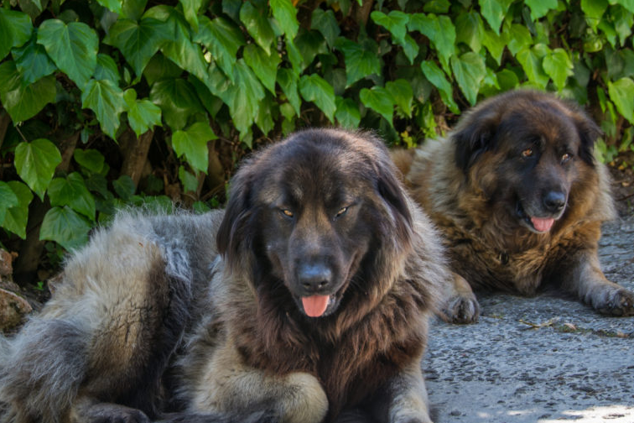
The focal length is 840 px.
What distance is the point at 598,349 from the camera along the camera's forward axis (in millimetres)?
3941

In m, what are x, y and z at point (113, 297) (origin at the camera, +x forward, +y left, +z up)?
(3.83, 0.93, -0.39)

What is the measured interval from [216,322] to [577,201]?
275 cm

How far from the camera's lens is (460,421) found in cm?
321

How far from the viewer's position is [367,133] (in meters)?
3.93

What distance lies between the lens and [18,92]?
445 cm

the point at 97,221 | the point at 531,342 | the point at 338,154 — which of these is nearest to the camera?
the point at 338,154

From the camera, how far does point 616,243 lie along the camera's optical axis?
255 inches

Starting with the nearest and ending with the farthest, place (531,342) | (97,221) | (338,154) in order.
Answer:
(338,154) → (531,342) → (97,221)

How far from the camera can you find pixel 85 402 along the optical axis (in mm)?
3671

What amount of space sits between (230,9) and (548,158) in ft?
7.06

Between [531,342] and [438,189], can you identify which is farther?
[438,189]

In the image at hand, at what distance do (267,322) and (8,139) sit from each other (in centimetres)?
230

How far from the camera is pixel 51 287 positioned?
4887mm

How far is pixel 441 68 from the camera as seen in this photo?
6074 millimetres

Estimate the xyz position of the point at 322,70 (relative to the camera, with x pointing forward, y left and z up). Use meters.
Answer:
(5.67, -0.04, 0.95)

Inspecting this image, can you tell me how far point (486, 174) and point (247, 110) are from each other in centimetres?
162

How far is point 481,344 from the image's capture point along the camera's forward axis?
423cm

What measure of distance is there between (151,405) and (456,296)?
75.3 inches

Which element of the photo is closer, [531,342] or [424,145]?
[531,342]

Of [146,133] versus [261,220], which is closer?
[261,220]

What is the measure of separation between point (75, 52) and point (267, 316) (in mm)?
1817

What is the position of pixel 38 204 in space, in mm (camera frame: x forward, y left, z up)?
(5312, 1771, 45)
